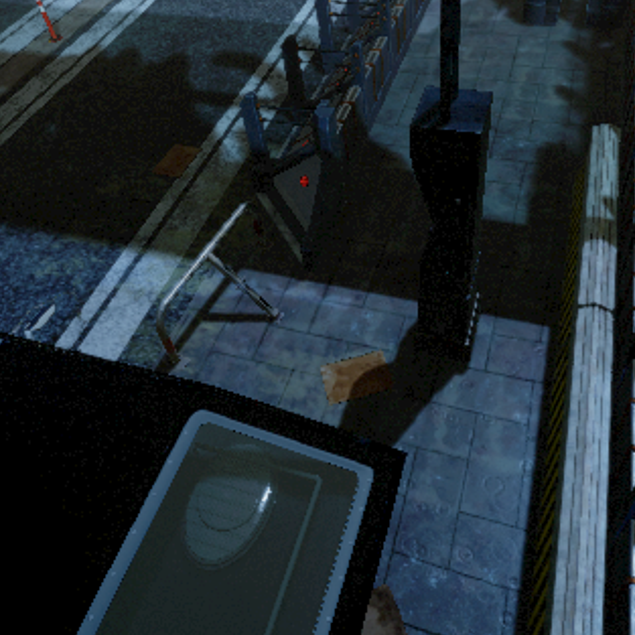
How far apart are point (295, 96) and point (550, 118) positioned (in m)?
3.23

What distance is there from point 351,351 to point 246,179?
112 inches

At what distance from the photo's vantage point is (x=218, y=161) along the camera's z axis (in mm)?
8023

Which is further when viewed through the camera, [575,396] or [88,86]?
[88,86]

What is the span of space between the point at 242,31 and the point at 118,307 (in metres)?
5.61

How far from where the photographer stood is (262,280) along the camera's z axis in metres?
6.74

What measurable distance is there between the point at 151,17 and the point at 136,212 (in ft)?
16.5

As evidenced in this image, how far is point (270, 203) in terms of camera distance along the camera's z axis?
7.38 m

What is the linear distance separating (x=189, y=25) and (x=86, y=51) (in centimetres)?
172

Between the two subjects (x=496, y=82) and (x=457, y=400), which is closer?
(x=457, y=400)

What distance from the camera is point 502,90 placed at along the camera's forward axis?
8.23 m

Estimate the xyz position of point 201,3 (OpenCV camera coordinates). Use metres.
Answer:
(-2.03, -5.57, 10.79)

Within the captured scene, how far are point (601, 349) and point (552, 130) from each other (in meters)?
3.88

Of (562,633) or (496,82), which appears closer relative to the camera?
(562,633)

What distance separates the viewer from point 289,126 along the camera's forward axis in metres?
8.29

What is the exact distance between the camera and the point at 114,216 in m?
7.63

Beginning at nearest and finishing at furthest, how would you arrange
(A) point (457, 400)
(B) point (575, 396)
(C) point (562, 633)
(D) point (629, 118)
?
(C) point (562, 633) → (B) point (575, 396) → (A) point (457, 400) → (D) point (629, 118)

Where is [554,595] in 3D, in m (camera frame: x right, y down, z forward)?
(1.37, 1.54, 3.95)

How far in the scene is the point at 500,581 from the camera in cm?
481

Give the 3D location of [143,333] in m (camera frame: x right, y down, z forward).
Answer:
(-1.69, 0.10, 6.52)

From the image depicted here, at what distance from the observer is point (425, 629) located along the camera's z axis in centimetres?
471

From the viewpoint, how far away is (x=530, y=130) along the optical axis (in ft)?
25.1

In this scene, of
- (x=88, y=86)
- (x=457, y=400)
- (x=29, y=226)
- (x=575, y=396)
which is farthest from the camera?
(x=88, y=86)
